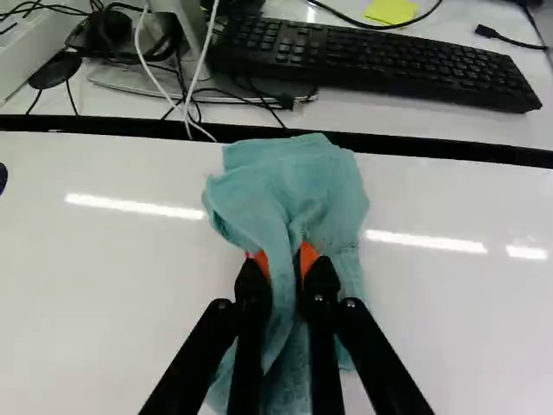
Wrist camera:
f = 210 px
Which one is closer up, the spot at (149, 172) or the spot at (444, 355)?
spot at (444, 355)
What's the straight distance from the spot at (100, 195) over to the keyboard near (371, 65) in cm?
38
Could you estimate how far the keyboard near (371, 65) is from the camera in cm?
27
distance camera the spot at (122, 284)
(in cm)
20
